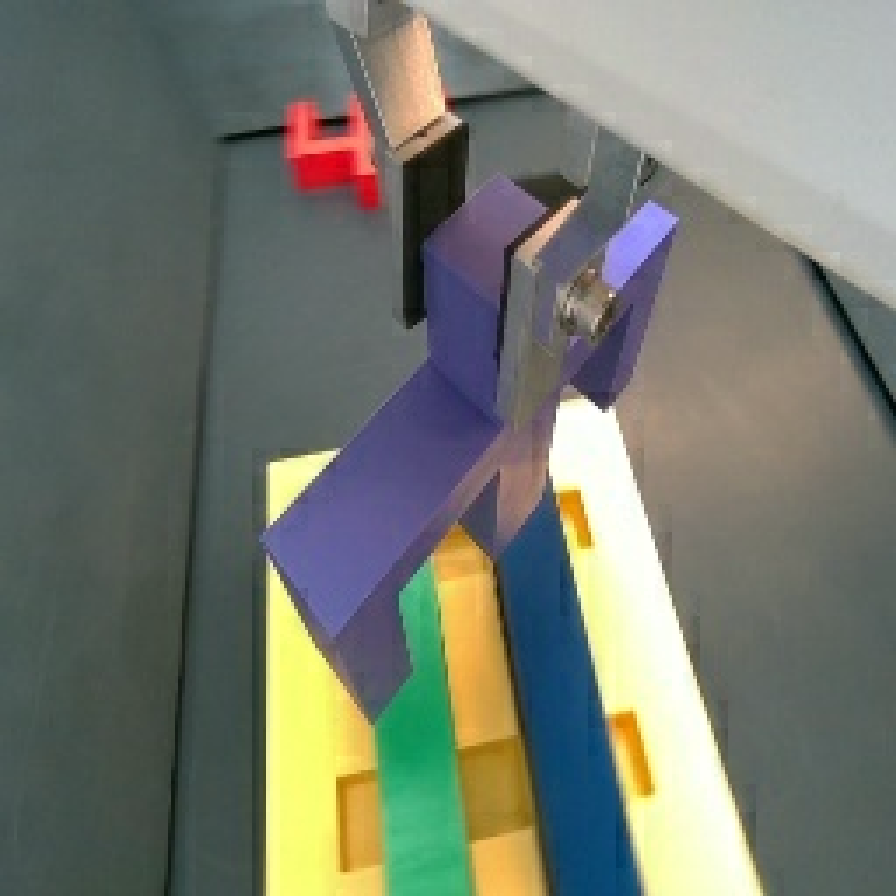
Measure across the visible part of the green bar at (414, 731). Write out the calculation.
True size ≈ 3.7 cm
Edge pixels: (375, 735), (452, 729)
Apparent size = √((452 − 375)² + (735 − 729)²) = 77 px
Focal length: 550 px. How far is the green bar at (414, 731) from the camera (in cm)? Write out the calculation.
Distance from the camera = focal length × true size / apparent size = 550 × 3.7 / 77 = 26.4 cm
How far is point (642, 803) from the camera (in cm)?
27.0
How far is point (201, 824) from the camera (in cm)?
32.2
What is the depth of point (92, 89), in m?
0.47
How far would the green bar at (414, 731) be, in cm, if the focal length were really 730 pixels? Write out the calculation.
Distance from the camera = focal length × true size / apparent size = 730 × 3.7 / 77 = 35.1 cm
